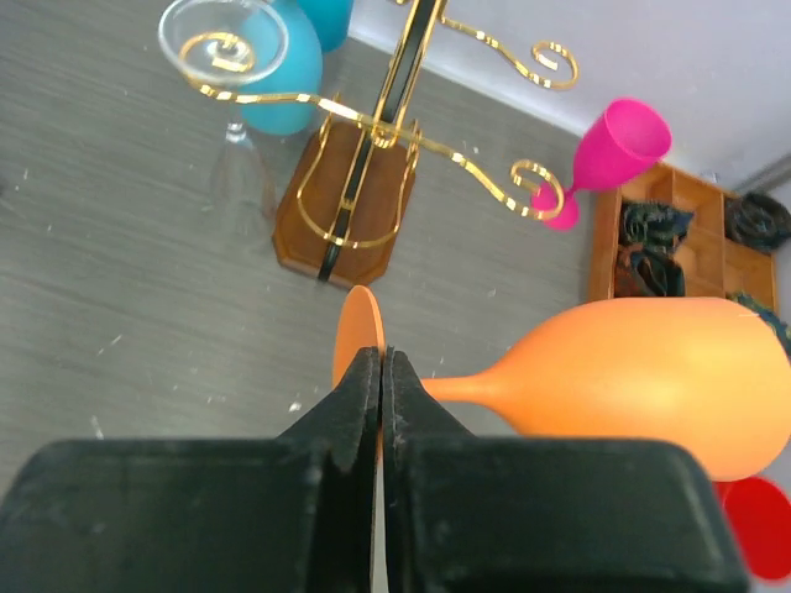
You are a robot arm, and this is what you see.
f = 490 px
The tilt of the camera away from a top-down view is 26 deg.
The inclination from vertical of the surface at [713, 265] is 15 deg.
